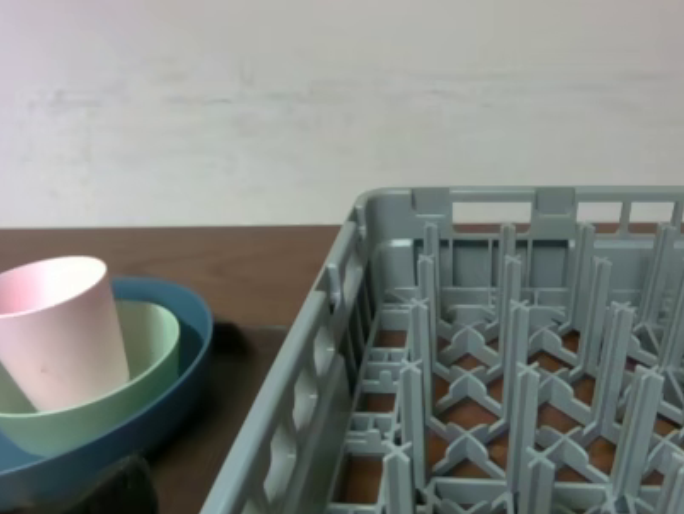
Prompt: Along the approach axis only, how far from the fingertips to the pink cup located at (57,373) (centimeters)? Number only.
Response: 19.6

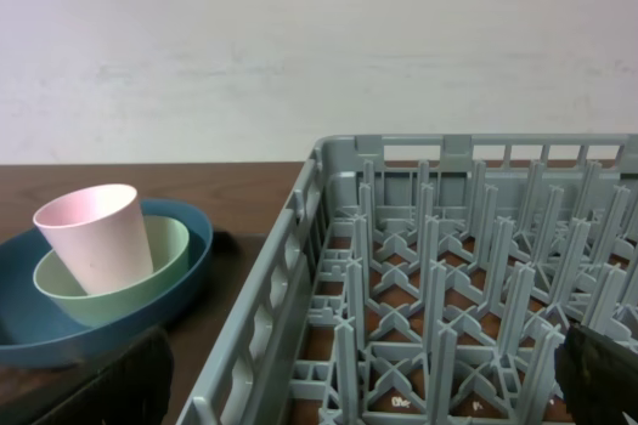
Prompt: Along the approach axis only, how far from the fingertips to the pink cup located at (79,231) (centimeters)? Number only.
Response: 18.7

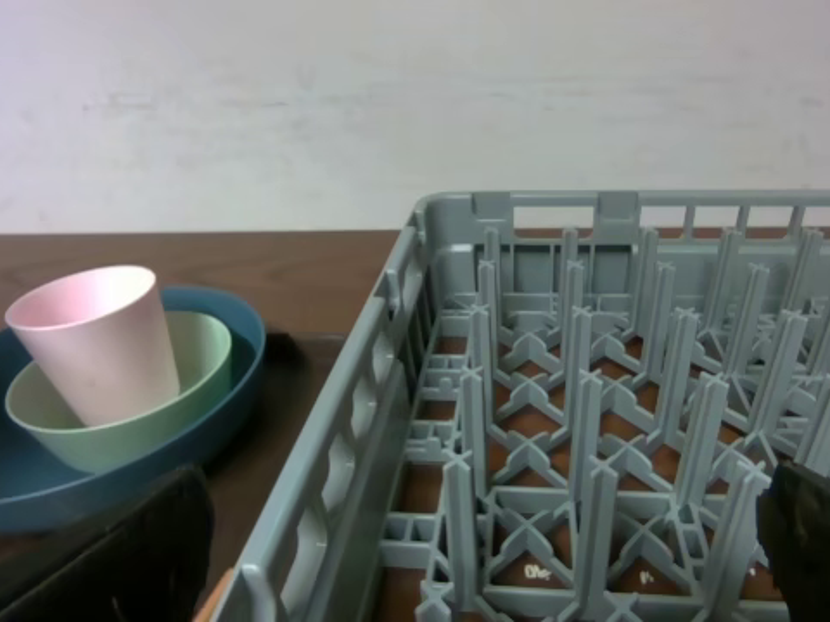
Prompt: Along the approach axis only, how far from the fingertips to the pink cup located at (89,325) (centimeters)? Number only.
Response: 18.8

